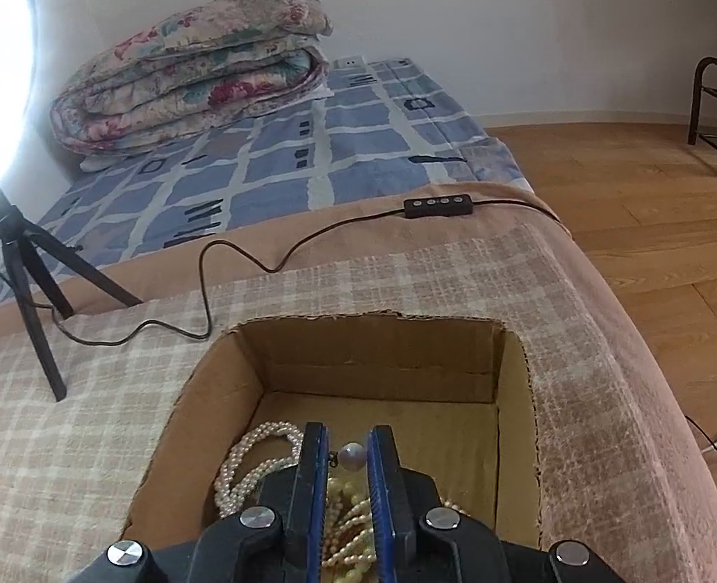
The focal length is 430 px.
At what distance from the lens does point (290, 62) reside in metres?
0.900

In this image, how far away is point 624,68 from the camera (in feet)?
4.207

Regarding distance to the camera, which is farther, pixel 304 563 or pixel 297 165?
pixel 297 165

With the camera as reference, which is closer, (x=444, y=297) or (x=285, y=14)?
(x=444, y=297)

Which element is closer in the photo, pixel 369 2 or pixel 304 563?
pixel 304 563

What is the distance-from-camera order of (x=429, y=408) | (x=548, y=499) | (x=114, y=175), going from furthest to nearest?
(x=114, y=175)
(x=429, y=408)
(x=548, y=499)

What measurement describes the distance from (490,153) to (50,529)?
0.634 metres

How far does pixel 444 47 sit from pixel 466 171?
3.445ft

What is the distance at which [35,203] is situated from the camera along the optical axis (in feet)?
2.753

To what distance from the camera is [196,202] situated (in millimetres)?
623

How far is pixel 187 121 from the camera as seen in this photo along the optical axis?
3.113 feet

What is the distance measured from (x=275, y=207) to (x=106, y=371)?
298 millimetres

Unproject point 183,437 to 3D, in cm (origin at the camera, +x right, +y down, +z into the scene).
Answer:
(-9.2, 7.6, 20.2)

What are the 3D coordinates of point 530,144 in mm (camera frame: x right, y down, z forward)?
(589, -508, 1326)

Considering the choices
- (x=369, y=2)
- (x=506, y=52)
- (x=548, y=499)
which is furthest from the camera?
(x=506, y=52)

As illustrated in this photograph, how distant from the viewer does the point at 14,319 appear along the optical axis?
0.444 meters

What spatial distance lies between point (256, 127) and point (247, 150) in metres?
0.153

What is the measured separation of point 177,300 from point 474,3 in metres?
1.396

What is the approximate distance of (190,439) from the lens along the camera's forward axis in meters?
0.207

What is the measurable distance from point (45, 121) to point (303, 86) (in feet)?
2.361

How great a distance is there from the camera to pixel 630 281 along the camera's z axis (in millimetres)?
764

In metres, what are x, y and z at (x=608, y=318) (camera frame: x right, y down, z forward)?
(0.188, 0.017, 0.282)

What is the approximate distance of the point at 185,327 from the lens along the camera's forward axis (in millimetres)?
358
